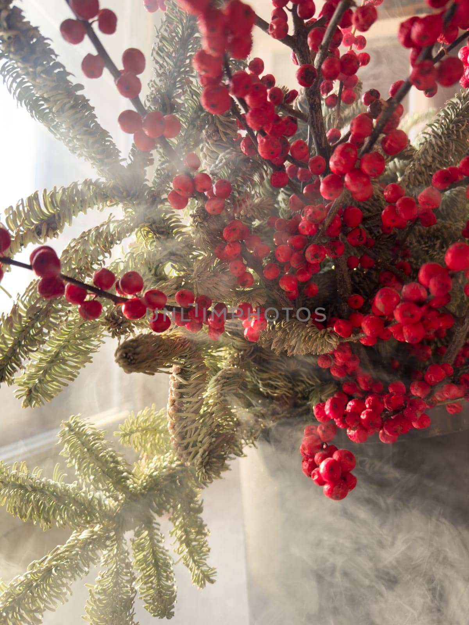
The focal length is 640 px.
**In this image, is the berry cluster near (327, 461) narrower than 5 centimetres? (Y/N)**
Y

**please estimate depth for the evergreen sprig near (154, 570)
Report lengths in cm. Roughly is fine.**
36 centimetres

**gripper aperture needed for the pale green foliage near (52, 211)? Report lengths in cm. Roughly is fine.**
2 centimetres

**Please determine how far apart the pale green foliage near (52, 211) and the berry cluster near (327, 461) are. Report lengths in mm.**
173 millimetres

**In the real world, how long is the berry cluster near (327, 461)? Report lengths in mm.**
39 millimetres

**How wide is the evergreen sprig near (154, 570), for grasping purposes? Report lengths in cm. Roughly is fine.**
2 centimetres

